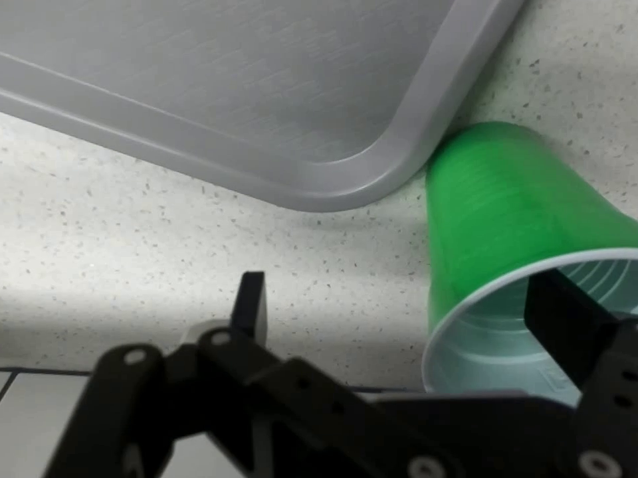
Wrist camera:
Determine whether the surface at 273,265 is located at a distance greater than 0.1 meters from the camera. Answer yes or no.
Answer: Yes
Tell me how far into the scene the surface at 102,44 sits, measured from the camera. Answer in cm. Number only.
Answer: 21.1
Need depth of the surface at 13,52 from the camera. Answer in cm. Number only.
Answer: 21.4
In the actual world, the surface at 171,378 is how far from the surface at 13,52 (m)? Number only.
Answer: 0.188
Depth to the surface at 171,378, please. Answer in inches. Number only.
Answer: 4.2
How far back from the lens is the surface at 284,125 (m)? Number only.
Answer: 0.233
